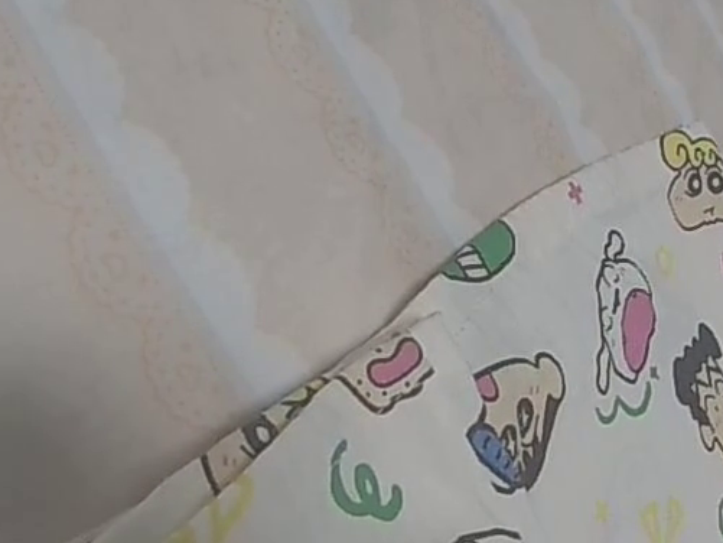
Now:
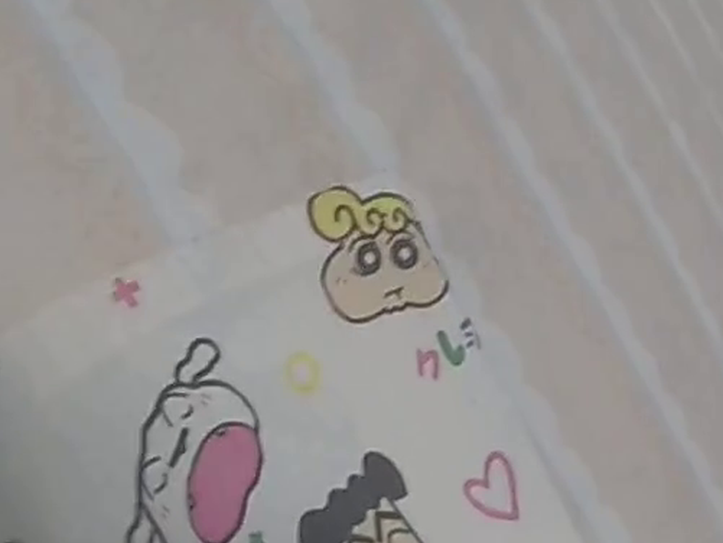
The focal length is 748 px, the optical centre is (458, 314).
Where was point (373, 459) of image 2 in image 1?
[703, 329]
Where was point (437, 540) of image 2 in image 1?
out of view
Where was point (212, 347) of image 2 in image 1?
[620, 236]
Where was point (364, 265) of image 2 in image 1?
[692, 188]
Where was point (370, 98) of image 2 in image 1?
[671, 66]
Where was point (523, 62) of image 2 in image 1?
out of view
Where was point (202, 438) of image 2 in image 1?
[625, 297]
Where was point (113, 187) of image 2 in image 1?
[548, 119]
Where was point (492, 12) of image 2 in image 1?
out of view
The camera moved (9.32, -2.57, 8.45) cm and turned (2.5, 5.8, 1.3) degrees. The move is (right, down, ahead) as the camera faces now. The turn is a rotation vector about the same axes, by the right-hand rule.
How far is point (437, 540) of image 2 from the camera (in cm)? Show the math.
In image 1: out of view, so can't triangulate
Depth by eye ≈ 21.9 cm
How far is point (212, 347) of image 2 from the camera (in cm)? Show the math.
In image 1: (620, 236)
Lens distortion: small
Without the rotation = (620, 236) rotated by (-2.5, -5.8, -1.3) degrees = (540, 267)
Shift in x = 540 - 212 = 328 px
Pixels from centre = 540 - 458 = 82 px
Depth = (focal length * move right - pixels from centre * move ahead) / shift = (748 * 9.32 - 82 * 8.45) / 328 = (6971.36 - 692.9) / 328 = 6278.46 / 328 = 19.1 cm
